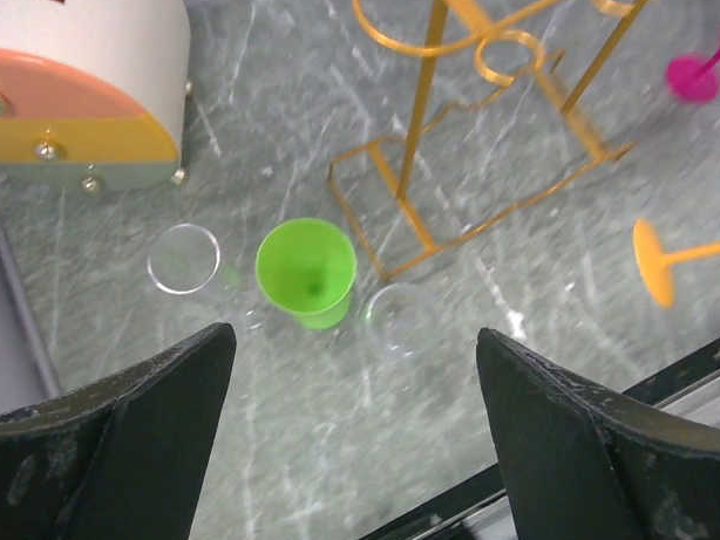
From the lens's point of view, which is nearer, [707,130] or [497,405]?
[497,405]

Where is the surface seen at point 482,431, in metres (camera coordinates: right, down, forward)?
(0.138, 0.182, 0.513)

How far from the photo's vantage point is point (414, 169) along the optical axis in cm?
58.5

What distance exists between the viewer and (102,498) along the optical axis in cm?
7.7

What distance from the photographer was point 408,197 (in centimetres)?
57.5

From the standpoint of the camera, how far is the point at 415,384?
524 mm

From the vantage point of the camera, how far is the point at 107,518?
7.9cm

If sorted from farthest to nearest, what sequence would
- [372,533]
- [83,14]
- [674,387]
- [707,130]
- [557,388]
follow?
[707,130], [674,387], [372,533], [83,14], [557,388]

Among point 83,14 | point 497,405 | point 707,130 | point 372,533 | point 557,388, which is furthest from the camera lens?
point 707,130

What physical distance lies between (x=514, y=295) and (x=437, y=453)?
204 millimetres

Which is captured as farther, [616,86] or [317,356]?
[616,86]

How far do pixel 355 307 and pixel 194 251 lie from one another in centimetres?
23.4

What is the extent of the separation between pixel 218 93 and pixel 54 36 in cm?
26.9

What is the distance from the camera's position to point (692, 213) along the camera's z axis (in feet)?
1.892

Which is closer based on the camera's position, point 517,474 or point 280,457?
point 517,474

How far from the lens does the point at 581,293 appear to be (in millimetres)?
551

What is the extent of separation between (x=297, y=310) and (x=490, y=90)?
1.395ft

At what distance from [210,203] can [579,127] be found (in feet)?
1.596

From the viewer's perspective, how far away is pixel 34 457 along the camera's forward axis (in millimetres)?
61

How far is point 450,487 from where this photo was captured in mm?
500

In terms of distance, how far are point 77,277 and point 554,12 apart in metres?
0.721

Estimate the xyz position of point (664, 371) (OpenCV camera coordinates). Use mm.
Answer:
(357, 120, 533)

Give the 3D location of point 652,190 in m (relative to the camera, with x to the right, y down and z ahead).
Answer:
(0.373, -0.102, 0.583)
